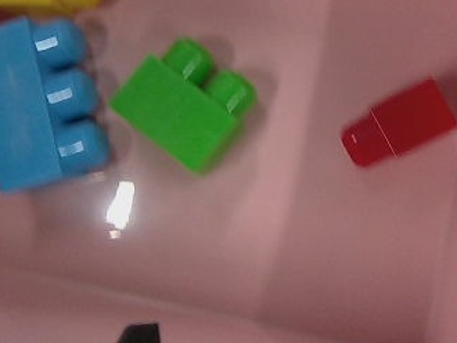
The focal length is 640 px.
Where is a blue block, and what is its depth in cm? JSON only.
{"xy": [36, 97], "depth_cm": 37.0}
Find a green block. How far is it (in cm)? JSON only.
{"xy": [190, 112], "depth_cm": 37.2}
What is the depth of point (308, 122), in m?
0.389
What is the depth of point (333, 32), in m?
0.390
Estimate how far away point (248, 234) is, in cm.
39.0
